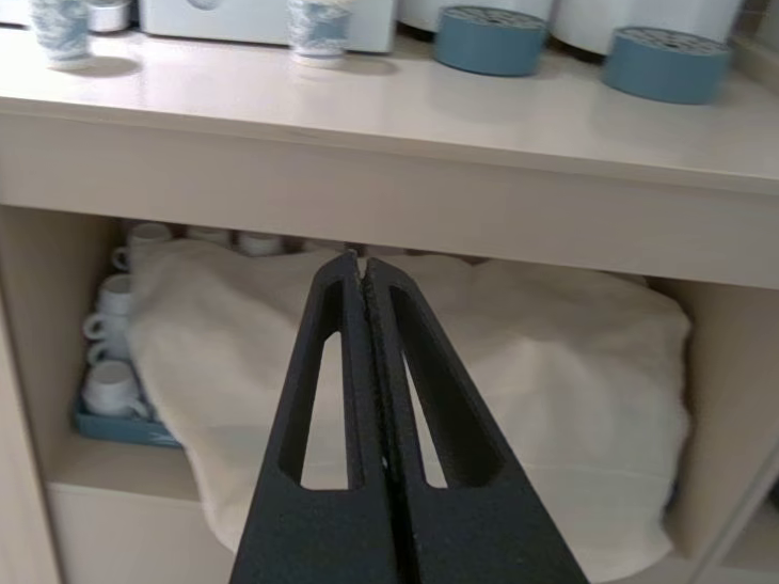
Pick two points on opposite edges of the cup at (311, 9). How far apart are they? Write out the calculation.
Physical span ≈ 6.5 cm
Opposite edges: (288, 7), (351, 13)
Apparent span = √((351 - 288)² + (13 - 7)²) = 63 px
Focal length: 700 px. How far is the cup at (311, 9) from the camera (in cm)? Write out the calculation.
Distance = focal length × physical span / apparent span = 700 × 6.5 / 63 = 72.2 cm
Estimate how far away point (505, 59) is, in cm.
74.3
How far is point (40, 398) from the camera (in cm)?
82.1
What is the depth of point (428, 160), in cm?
57.8
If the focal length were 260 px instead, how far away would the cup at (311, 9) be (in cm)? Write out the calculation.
Distance = focal length × physical span / apparent span = 260 × 6.5 / 63 = 26.8 cm
